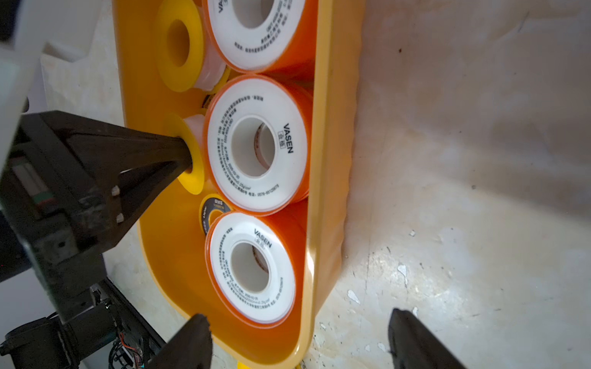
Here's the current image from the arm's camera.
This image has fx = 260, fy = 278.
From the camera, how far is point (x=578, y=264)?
Somewhere near 11 cm.
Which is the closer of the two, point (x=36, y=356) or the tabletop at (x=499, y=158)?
That would be the tabletop at (x=499, y=158).
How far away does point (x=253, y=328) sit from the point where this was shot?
17 cm.
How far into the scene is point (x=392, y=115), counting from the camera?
Close to 15 cm.
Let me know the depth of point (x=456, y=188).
The depth is 14 cm.
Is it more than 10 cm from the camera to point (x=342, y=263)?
yes
